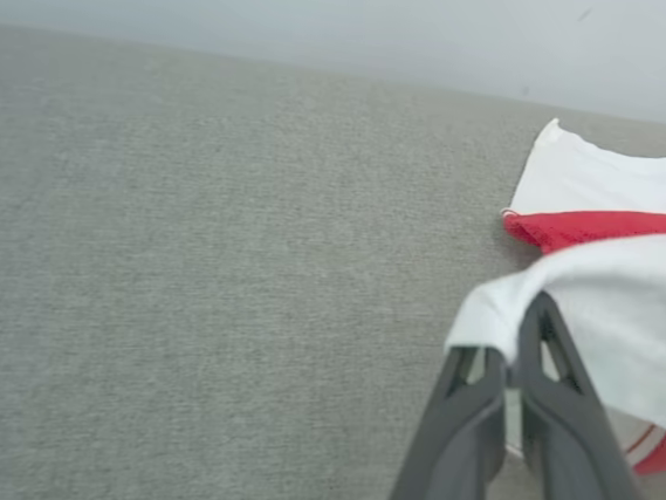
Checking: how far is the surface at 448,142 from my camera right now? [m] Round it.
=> 0.31 metres
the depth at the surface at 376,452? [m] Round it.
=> 0.19 metres
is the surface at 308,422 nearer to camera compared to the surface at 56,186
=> yes
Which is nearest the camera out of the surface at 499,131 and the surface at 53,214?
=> the surface at 53,214
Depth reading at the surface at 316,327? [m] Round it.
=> 0.22 metres
